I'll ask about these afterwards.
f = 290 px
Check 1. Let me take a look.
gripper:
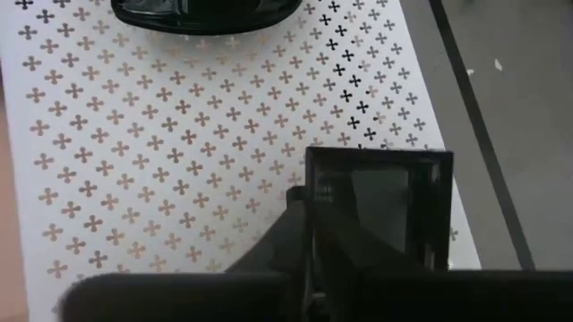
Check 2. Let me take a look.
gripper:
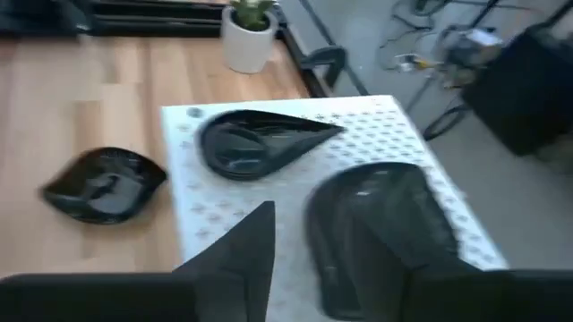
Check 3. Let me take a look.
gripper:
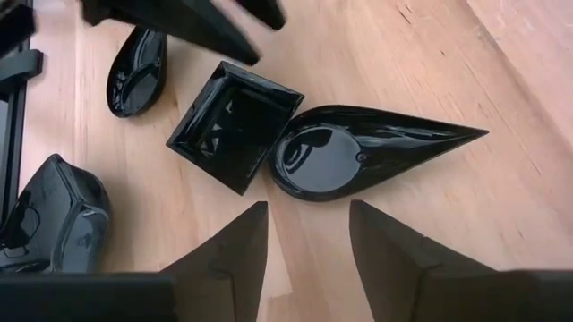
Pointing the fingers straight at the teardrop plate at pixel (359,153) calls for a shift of 1 in right and 0 in up.
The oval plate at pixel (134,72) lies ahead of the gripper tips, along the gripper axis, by 5 in.
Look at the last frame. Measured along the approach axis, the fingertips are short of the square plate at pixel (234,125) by 3 in.
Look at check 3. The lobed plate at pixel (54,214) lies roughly 6 in from the fingertips.
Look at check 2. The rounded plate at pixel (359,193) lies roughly 3 in from the fingertips.
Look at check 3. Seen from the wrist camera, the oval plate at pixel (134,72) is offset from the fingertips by 5 in left.
